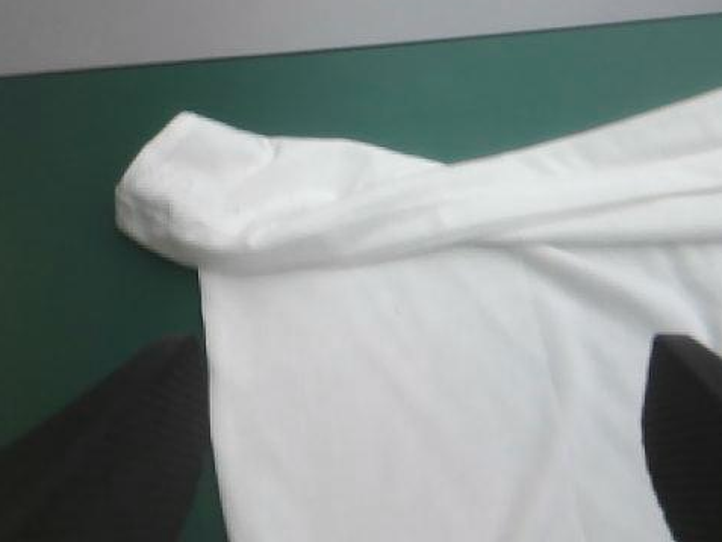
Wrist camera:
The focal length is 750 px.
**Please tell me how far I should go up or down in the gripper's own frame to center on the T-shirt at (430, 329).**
down by 12.2 cm

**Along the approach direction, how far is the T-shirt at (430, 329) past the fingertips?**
21.8 cm

